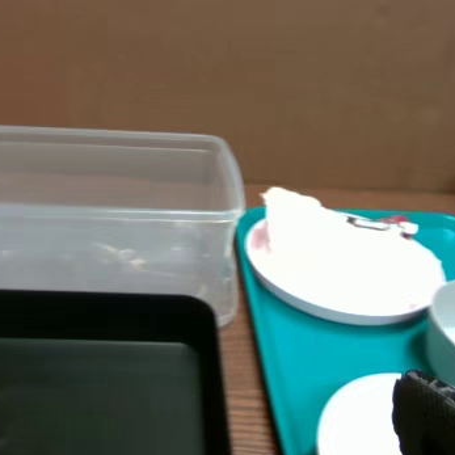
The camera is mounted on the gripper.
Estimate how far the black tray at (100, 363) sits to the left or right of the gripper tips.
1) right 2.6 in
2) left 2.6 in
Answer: 2)
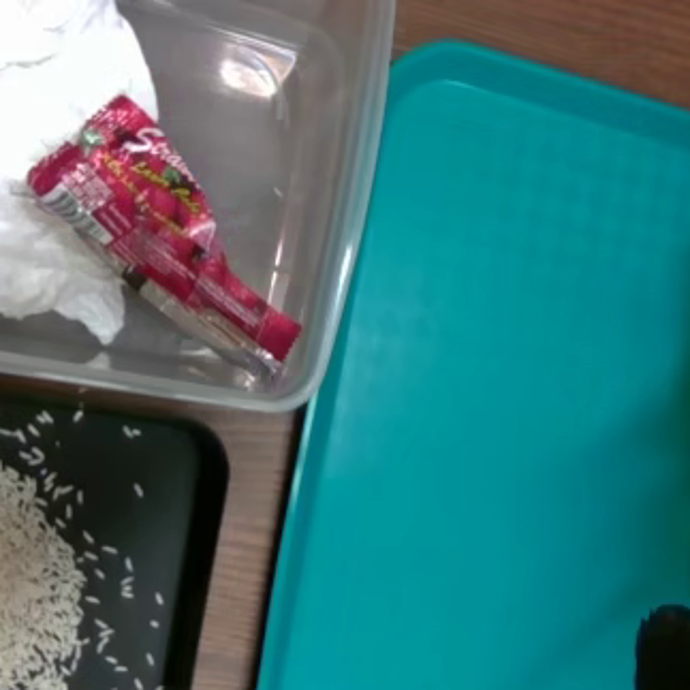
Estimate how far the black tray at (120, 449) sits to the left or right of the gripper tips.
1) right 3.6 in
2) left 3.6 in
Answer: 2)
